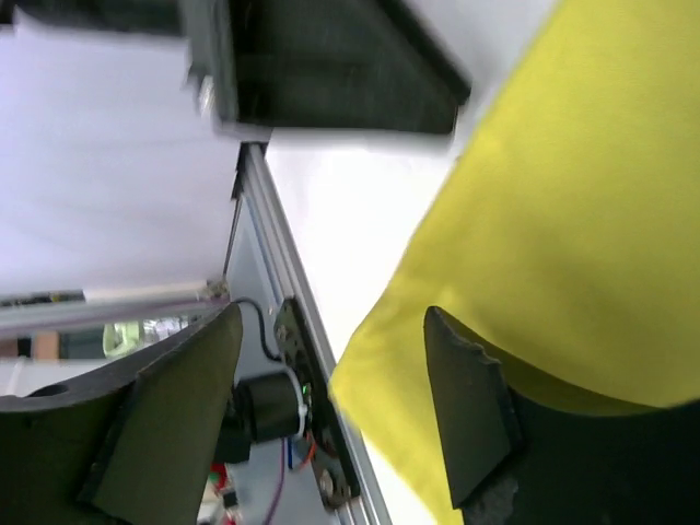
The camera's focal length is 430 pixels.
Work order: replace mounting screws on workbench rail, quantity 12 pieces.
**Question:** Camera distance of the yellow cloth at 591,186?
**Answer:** 0.140 metres

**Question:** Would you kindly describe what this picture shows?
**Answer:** A tilted, slightly blurry close-up shows dark gripper fingers near a piece of fabric on a white surface, with a metal rail, wires and other equipment beside it.

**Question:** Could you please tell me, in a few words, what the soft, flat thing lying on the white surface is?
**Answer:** A yellow cloth

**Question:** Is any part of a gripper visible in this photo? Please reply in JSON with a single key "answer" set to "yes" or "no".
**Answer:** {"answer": "yes"}

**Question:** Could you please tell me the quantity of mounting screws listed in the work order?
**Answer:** The work order lists 12 pieces.

